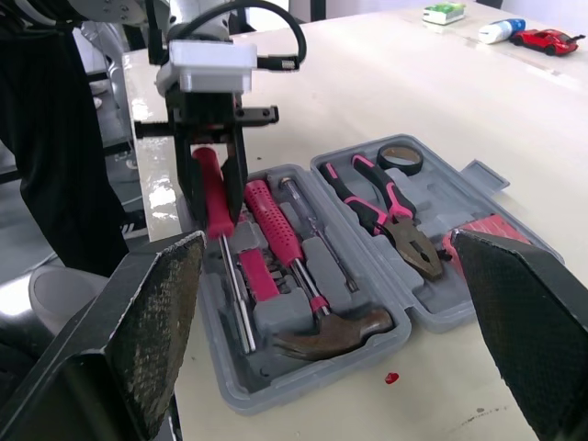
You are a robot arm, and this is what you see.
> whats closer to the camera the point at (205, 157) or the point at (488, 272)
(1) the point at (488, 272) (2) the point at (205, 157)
1
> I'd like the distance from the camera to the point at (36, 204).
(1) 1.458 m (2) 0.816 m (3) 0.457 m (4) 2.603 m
2
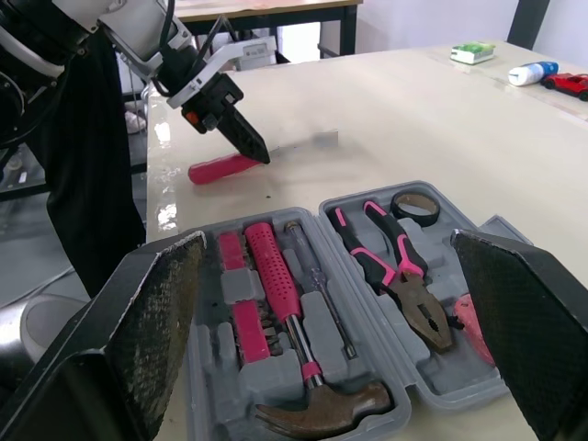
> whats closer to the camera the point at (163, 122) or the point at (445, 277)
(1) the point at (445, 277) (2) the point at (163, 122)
1
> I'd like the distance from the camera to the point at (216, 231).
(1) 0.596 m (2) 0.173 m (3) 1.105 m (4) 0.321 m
4
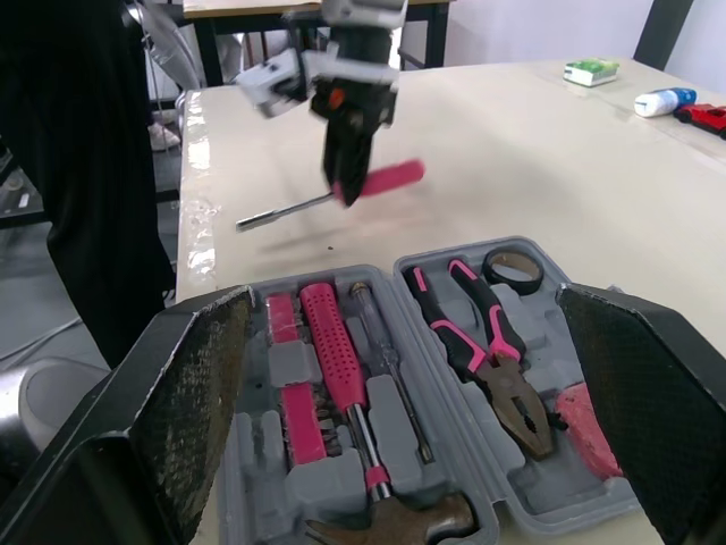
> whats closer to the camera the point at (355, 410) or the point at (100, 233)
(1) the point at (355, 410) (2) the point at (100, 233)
1
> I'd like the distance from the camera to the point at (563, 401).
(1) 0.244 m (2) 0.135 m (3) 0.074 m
1
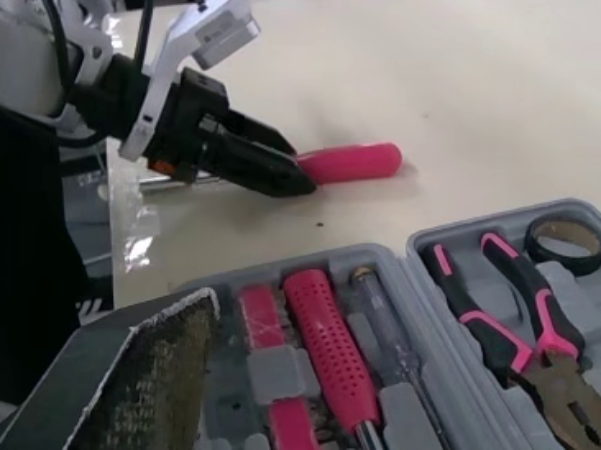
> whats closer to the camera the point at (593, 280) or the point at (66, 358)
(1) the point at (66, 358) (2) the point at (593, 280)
1
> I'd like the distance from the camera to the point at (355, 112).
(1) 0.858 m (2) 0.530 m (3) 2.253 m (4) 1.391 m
2
